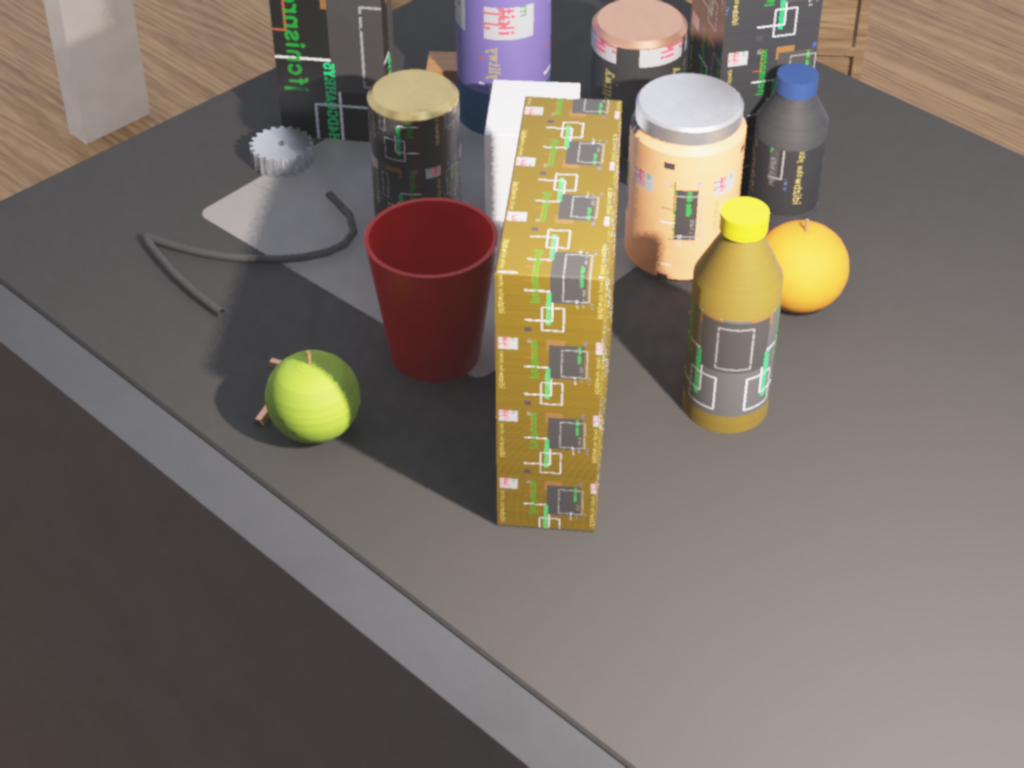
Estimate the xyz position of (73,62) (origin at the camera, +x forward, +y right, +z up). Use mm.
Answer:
(2758, -678, 497)

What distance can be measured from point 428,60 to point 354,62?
0.104 meters

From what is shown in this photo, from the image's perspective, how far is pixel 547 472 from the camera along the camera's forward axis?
108.8cm

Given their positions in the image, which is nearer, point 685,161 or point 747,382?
point 747,382

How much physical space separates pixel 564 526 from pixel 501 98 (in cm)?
38.6

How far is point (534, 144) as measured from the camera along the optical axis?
3.563 feet

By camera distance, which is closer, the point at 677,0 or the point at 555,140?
the point at 555,140

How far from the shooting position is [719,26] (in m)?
1.299

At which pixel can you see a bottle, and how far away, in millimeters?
(733,322), 1124 millimeters

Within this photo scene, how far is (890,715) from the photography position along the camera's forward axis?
101.1cm

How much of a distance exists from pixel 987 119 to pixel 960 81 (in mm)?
118

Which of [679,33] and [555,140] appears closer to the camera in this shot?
[555,140]

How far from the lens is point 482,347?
125.4 centimetres

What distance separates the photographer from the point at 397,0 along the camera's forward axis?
258.8cm

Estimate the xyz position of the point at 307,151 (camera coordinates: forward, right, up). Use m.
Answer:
(1.409, -0.162, 0.184)

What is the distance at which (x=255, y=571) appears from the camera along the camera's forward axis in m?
0.608

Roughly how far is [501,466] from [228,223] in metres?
0.388

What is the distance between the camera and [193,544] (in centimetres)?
63.7
